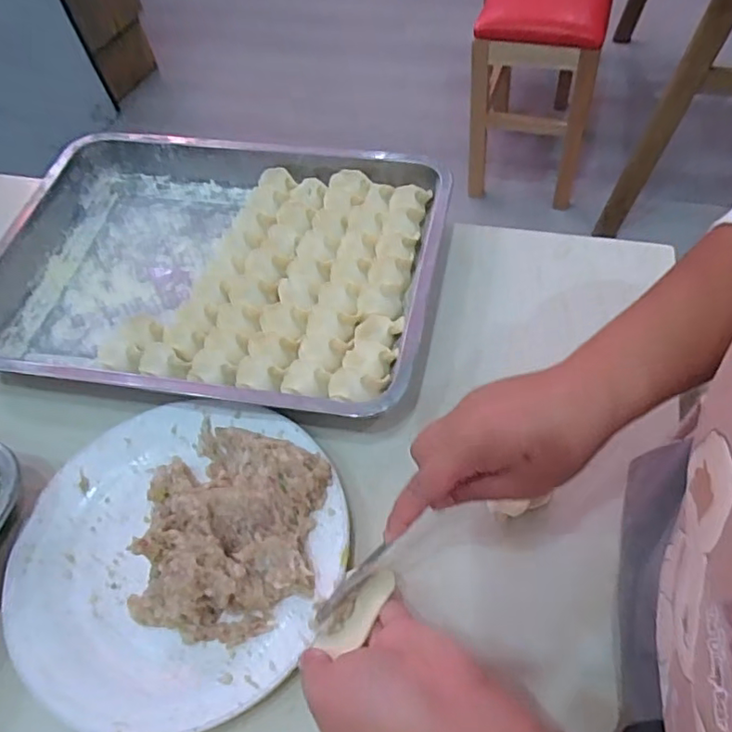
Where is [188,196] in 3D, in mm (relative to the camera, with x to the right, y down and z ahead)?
(-182, -174, 624)

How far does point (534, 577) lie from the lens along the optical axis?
14.60 inches

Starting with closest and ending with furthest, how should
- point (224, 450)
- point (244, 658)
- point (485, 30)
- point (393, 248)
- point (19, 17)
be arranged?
point (244, 658) < point (224, 450) < point (393, 248) < point (485, 30) < point (19, 17)

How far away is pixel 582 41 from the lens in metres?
1.289

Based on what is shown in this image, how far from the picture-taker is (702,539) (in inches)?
7.08

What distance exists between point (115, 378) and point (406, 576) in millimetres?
259

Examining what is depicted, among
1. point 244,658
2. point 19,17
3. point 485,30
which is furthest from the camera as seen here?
point 19,17

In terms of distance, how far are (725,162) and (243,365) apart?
171.9 cm

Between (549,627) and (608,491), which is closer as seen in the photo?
(549,627)

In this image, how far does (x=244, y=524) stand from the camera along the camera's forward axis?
38.6 cm

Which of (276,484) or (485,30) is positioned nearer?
(276,484)

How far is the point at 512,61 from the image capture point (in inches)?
53.77

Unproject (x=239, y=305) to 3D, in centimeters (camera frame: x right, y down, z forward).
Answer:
(-10.4, -4.9, 49.3)

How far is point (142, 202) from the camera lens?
0.626m

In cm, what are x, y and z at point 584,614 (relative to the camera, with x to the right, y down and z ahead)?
(14.0, 16.0, 35.2)

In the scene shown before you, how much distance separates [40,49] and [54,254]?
1488mm

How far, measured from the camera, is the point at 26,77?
1727 mm

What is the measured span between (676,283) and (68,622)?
43.0 centimetres

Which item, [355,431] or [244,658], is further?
[355,431]

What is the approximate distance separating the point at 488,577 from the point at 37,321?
1.490ft

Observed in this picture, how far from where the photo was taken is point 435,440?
33.4 cm

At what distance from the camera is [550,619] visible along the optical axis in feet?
1.162

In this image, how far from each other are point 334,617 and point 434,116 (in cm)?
173.4
